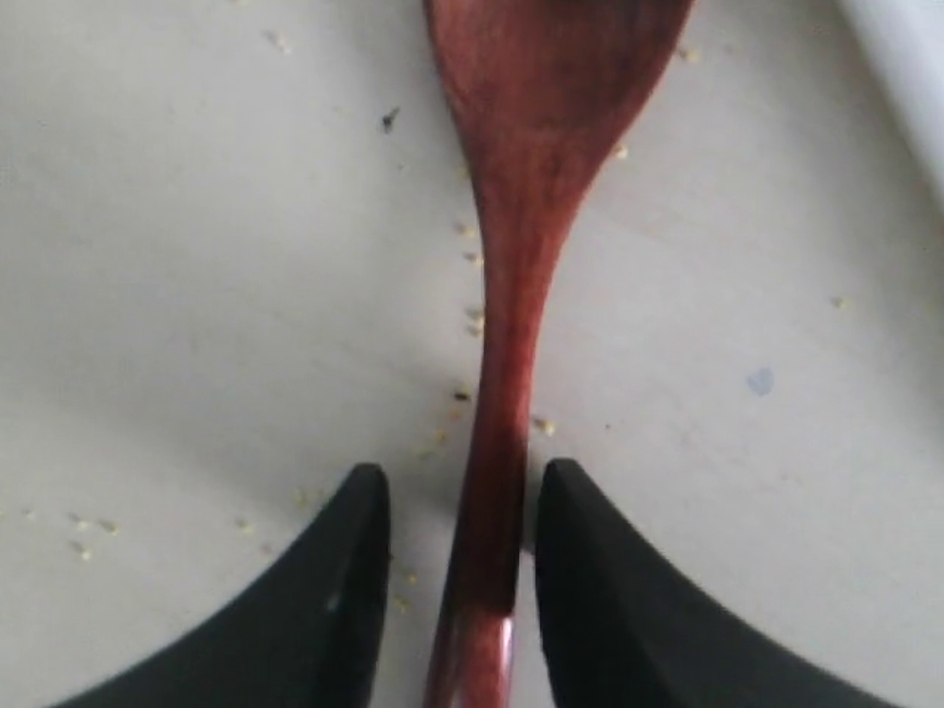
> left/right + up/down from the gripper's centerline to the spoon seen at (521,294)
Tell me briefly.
Just 0.3 inches to the right and 1.5 inches up.
